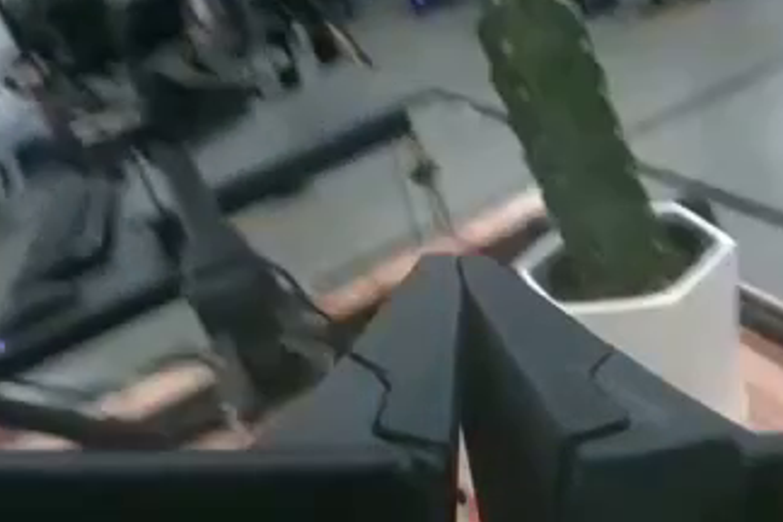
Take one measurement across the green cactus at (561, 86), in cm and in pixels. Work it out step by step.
True size ≈ 6.6 cm
Endpoints: (505, 111), (603, 69)
Size in the image = √((603 - 505)² + (111 - 69)²) = 107 px
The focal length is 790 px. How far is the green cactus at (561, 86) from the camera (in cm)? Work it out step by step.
Depth = focal length × true size / size in the image = 790 × 6.6 / 107 = 48.7 cm
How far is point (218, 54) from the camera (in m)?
0.548
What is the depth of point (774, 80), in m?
3.219
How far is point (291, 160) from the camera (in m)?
1.084
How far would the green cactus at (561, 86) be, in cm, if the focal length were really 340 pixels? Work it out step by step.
Depth = focal length × true size / size in the image = 340 × 6.6 / 107 = 21.0 cm
